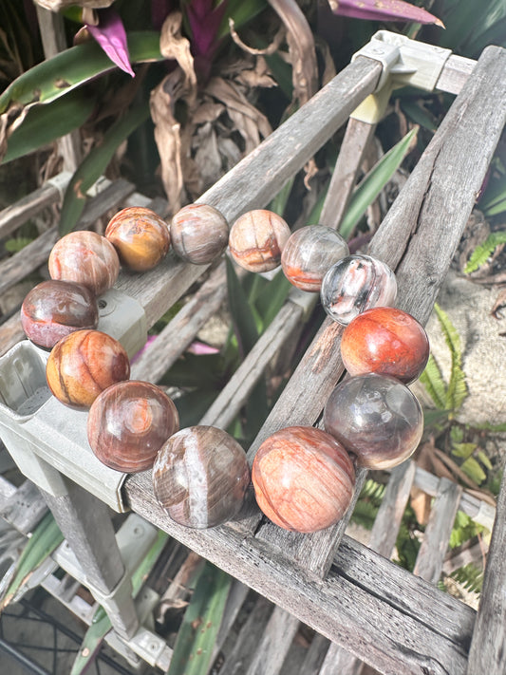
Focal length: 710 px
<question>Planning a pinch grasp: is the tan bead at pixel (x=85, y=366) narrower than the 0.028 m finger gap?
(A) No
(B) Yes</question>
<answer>(B)</answer>
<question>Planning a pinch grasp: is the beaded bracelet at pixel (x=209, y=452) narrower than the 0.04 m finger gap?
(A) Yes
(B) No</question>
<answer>(B)</answer>
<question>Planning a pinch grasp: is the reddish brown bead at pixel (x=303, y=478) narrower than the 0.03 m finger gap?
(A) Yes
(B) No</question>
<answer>(A)</answer>
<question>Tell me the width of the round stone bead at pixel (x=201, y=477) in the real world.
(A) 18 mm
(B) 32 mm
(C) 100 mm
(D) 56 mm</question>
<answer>(A)</answer>
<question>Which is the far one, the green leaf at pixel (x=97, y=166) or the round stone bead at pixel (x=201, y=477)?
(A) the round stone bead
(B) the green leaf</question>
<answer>(B)</answer>
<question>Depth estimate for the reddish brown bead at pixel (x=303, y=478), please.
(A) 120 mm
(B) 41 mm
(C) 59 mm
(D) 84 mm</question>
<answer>(A)</answer>
